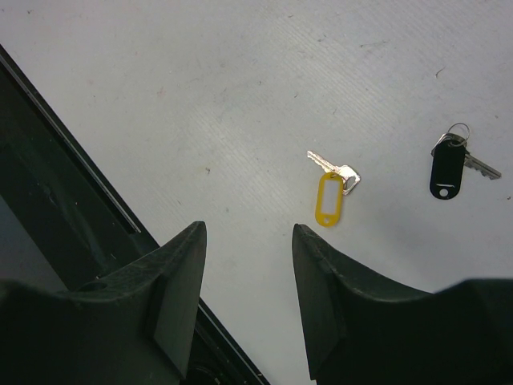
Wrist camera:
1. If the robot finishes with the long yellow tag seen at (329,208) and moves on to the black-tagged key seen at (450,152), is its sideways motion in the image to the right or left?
Right.
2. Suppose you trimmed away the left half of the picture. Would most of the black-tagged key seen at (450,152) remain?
Yes.
